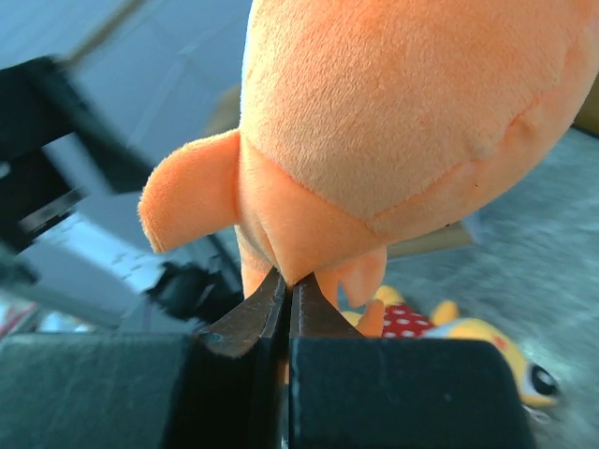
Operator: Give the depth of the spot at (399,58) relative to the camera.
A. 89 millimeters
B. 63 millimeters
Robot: A
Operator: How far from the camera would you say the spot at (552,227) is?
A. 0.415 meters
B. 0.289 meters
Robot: A
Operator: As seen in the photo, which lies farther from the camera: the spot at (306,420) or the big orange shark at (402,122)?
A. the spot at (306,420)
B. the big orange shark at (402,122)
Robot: B
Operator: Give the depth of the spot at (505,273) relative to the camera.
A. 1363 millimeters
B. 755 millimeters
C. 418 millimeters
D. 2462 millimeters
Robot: C
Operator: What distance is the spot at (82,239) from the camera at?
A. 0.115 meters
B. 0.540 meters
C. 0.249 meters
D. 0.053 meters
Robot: B
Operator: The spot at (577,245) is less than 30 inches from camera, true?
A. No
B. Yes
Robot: B
